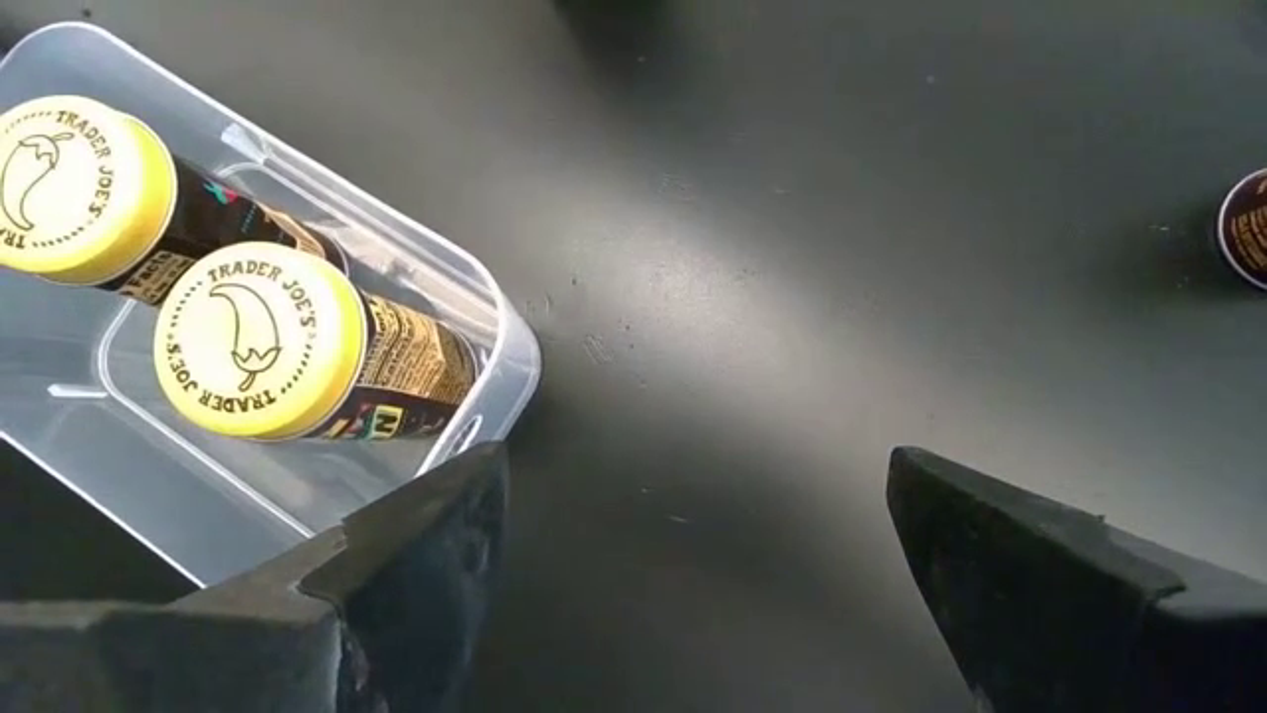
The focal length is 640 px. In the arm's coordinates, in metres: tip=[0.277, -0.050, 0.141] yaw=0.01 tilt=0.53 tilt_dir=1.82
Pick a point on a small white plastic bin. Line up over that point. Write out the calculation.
Small white plastic bin: pixel (218, 498)
Where the gripper would land: (719, 466)
Error right in the image ≈ -0.200 m
Error up in the image ≈ -0.014 m
Image right, in the arm's axes = (cos(yaw), sin(yaw)) = (cos(0.01), sin(0.01)) = (1.000, 0.010)
Image up, in the arm's axes = (-sin(yaw), cos(yaw)) = (-0.010, 1.000)
Move = error right · image right + error up · image up = -0.200 · (1.000, 0.010) + (-0.014) · (-0.010, 1.000) = (-0.200, -0.016) m
New position = tip + move = (0.277, -0.050) + (-0.200, -0.016) = (0.077, -0.066) m
Length of the move = √((-0.200)² + (-0.016)²) = 0.201 m
Lined up before moving (within 0.02 m)? 0.201 ≥ 0.02, so no
